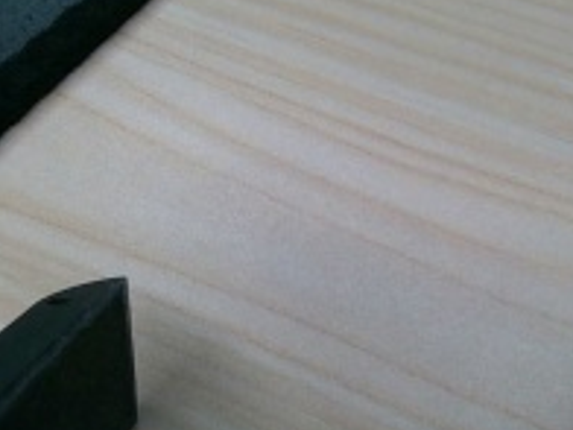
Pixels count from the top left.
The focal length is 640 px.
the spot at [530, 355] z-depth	10.0 cm.
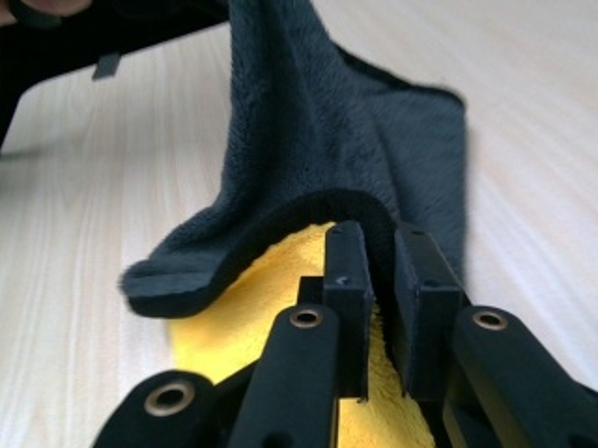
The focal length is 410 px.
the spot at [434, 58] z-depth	30.5 cm.
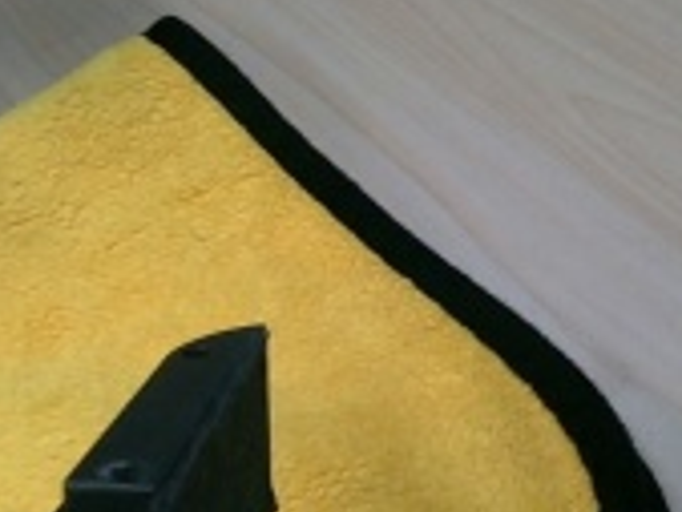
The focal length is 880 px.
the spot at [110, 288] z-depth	19.8 cm.
